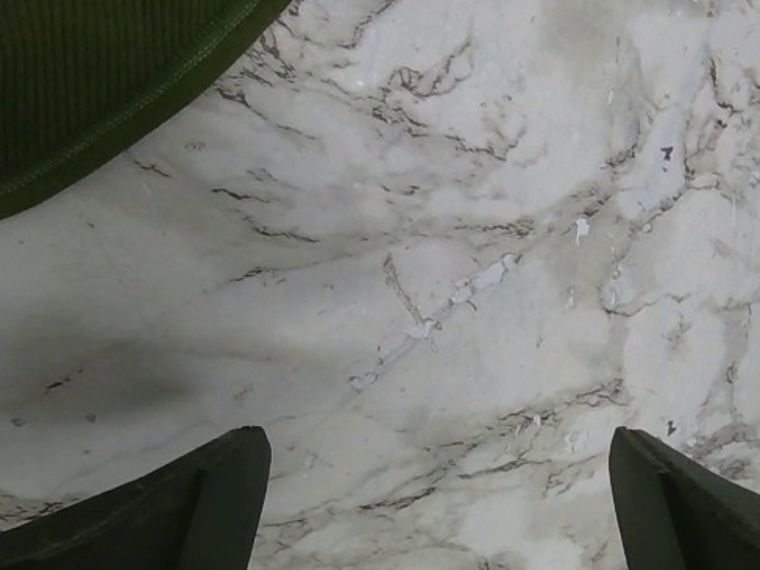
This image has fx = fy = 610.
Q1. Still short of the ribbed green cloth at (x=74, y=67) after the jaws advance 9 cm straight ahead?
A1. no

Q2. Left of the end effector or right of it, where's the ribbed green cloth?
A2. left

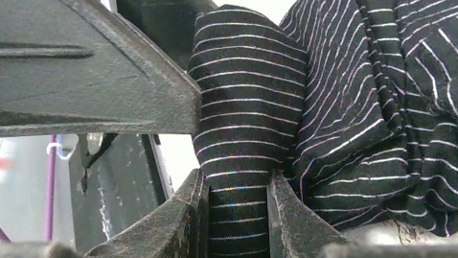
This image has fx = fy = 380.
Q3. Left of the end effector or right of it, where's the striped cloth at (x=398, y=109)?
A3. right

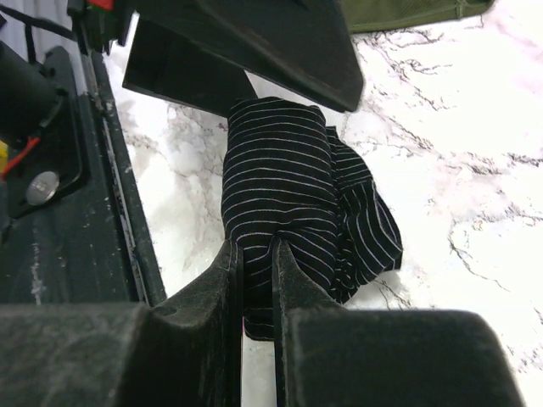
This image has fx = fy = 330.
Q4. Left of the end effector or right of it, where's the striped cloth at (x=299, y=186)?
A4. right

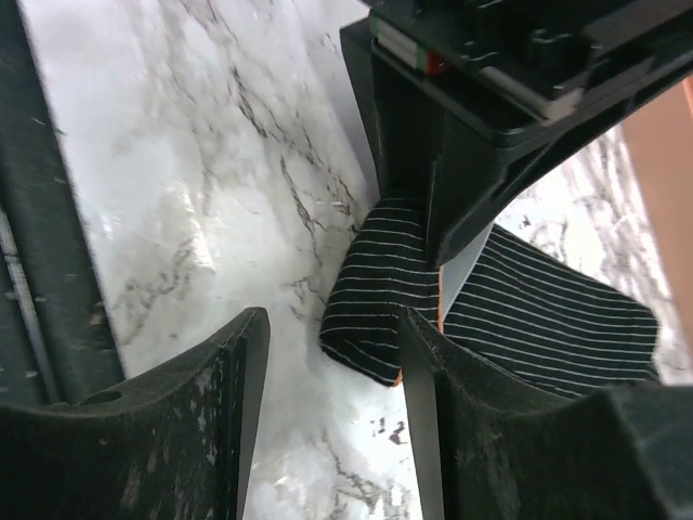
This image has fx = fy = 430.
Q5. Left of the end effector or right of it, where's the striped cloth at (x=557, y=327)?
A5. right

